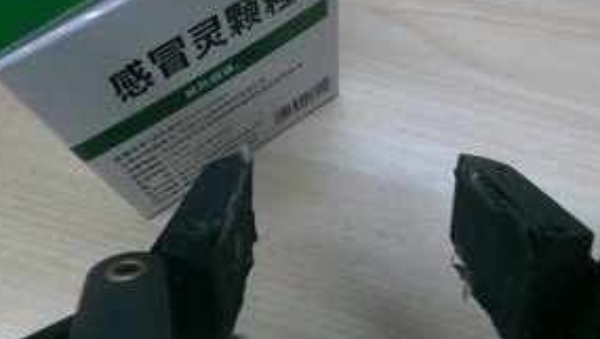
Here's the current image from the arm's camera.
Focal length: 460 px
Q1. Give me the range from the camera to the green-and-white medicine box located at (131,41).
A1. 8.9cm.

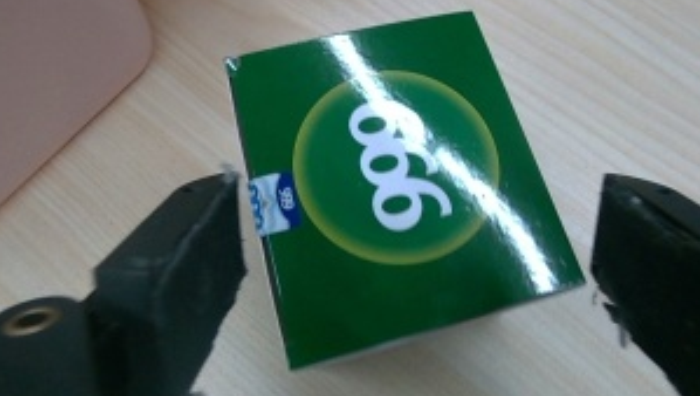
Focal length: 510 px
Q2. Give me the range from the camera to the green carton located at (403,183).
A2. 13.2cm.

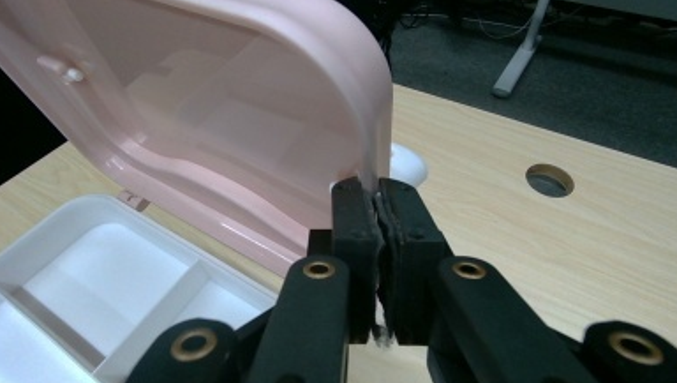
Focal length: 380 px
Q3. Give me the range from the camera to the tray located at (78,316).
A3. 22.7cm.

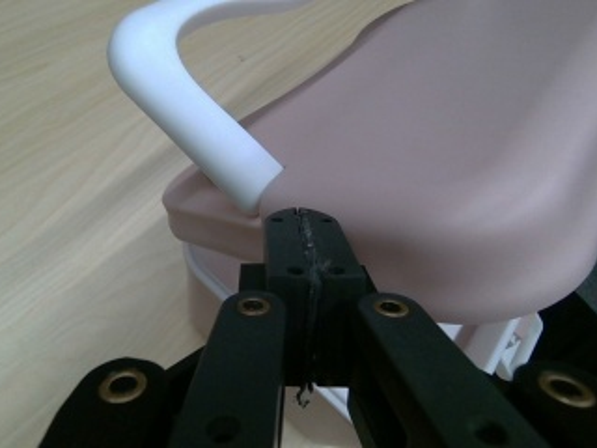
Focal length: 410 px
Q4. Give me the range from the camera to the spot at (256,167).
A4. 15.0cm.

